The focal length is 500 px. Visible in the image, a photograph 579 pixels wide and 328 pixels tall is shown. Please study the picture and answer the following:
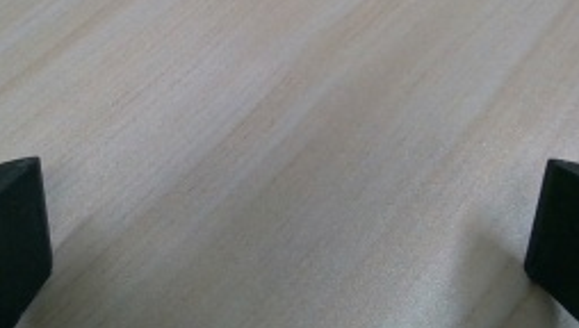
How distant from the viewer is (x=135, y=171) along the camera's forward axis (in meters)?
0.105

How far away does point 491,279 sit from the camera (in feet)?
0.335

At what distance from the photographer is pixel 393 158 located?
111 mm

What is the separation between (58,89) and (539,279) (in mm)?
110

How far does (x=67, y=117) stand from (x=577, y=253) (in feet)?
0.336

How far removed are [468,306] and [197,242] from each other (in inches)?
2.13

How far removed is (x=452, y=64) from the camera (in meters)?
0.123

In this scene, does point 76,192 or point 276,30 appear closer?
point 76,192

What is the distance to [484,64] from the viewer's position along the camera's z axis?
0.406 feet

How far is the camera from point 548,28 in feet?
0.426

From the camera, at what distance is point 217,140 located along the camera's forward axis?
0.361 feet

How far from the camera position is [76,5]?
12.3 cm

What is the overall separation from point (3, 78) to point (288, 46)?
0.228ft

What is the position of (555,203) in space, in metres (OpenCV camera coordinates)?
(0.042, 0.006, 0.084)

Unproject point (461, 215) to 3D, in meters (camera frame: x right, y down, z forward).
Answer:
(0.035, 0.011, 0.107)

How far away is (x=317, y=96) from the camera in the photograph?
0.116 metres

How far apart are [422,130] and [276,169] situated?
3.5 cm

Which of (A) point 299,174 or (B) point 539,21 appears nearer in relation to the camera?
(A) point 299,174

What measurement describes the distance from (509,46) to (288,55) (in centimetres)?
5.5

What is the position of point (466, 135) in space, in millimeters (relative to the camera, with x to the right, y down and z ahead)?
(39, -7, 115)

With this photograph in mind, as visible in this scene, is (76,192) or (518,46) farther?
(518,46)
